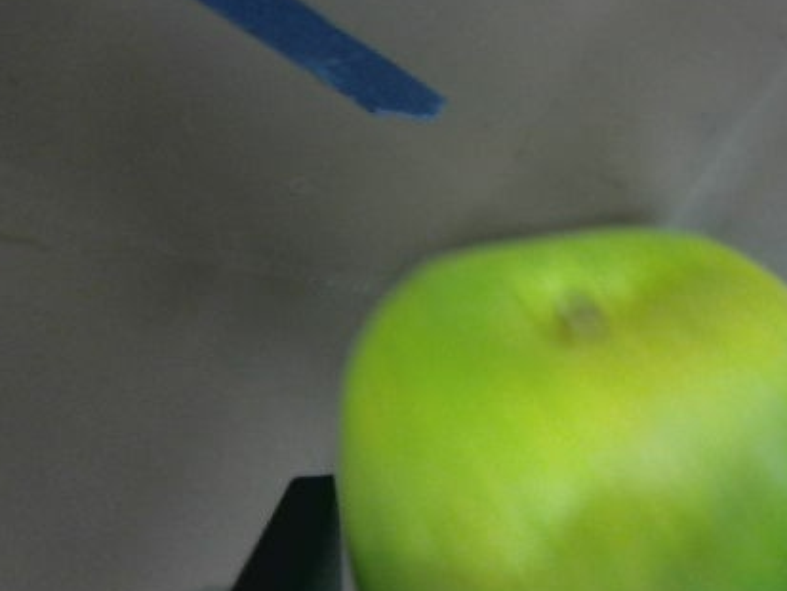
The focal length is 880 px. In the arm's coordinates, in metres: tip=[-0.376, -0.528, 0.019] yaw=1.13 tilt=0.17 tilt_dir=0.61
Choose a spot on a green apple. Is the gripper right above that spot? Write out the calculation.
Green apple: pixel (603, 450)
Where the gripper would land: (592, 494)
Offset right in the image ≈ -0.001 m
Offset up in the image ≈ 0.016 m
Image right, in the arm's axes = (cos(yaw), sin(yaw)) = (cos(1.13), sin(1.13)) = (0.427, 0.904)
Image up, in the arm's axes = (-sin(yaw), cos(yaw)) = (-0.904, 0.427)
Move = offset right × image right + offset up × image up = -0.001 × (0.427, 0.904) + 0.016 × (-0.904, 0.427) = (-0.015, 0.006) m
New position = tip + move = (-0.376, -0.528) + (-0.015, 0.006) = (-0.391, -0.522) m
Length of the move = √((-0.015)² + 0.006²) = 0.016 m
Lined up (within 0.02 m)? 0.016 < 0.02, so yes
